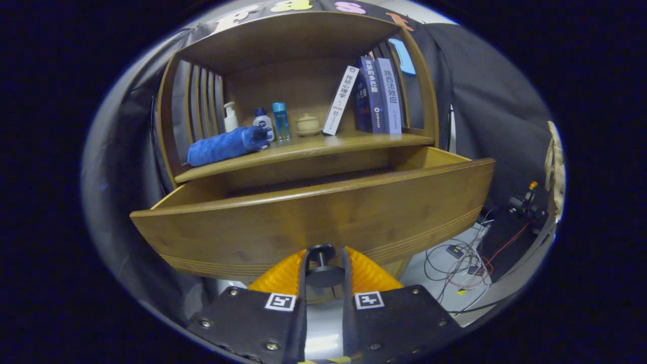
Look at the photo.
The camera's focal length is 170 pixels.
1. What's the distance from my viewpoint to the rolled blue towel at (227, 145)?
0.267 m
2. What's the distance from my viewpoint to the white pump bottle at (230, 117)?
0.405 m
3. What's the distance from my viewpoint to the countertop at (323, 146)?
0.258 m
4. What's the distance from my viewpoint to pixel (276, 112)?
0.433 m
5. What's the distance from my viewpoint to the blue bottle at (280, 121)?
0.452 m
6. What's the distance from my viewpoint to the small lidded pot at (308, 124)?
0.451 m
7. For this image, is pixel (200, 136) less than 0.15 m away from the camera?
No
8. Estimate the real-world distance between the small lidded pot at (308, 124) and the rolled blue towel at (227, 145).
0.259 m
